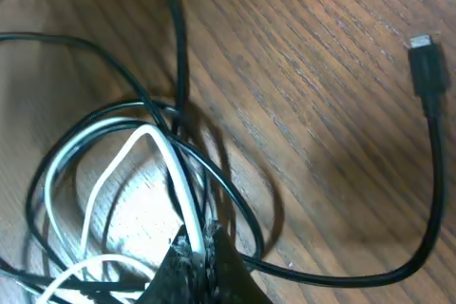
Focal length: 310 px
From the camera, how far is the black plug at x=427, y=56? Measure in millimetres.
About 138 mm
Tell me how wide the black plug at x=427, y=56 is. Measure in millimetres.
About 15 mm
